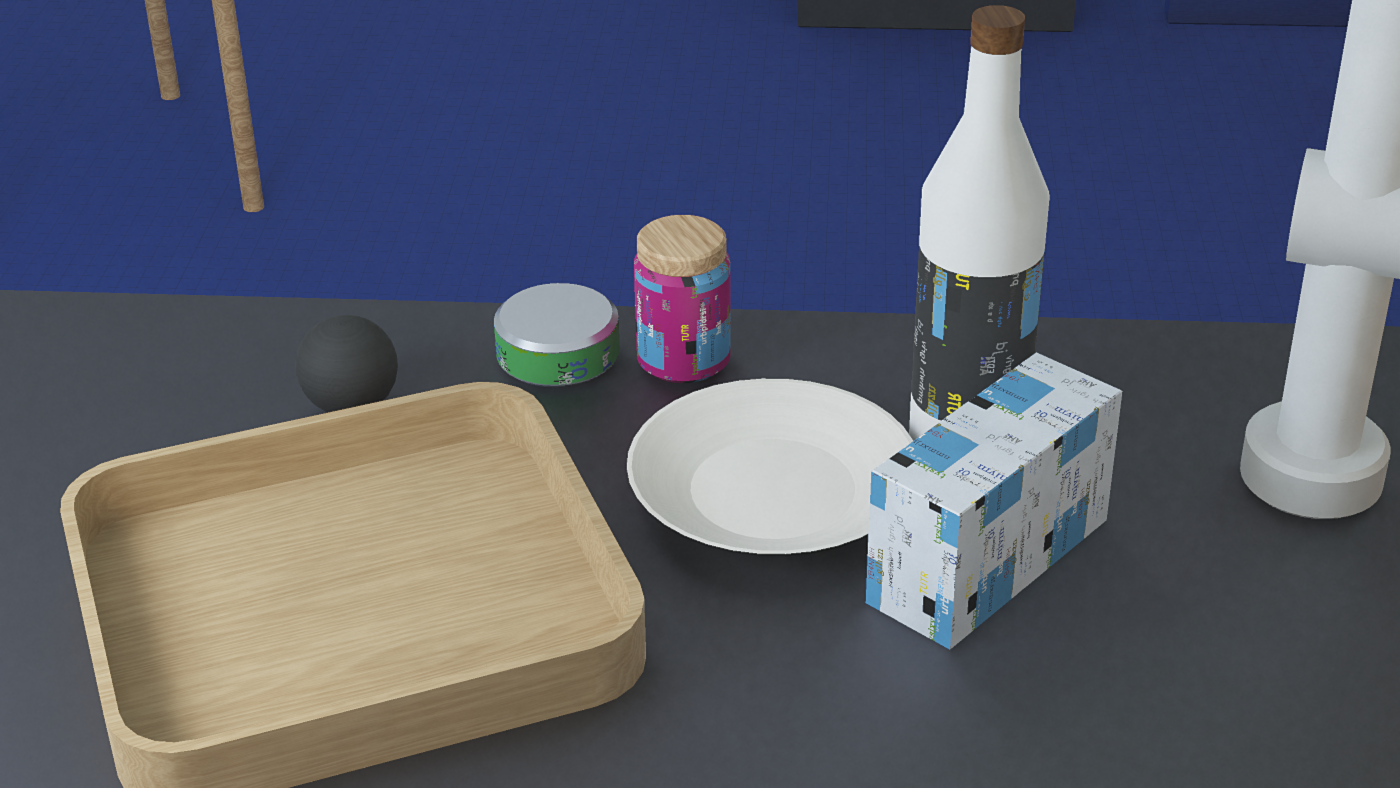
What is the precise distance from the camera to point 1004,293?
4.232ft

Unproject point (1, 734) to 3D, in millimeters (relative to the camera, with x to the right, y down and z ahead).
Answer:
(-385, 188, 1186)

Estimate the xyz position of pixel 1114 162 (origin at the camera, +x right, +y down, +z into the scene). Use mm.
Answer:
(578, -323, 3000)

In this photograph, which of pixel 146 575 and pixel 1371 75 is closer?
pixel 1371 75

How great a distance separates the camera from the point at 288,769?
1.143m

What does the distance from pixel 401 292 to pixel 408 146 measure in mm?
392

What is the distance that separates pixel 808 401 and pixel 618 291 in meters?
1.349

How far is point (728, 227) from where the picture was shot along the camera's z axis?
2866 mm

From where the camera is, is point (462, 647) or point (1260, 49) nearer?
point (462, 647)

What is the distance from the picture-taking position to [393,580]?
1.286 meters

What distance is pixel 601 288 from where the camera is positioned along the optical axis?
2744 mm

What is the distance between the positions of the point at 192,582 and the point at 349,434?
0.142 metres

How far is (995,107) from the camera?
48.91 inches

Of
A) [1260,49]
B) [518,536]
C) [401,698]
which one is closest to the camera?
[401,698]

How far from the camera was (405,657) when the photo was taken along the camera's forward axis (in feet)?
4.035

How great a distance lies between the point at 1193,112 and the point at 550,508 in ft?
6.598

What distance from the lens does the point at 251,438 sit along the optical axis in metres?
1.340
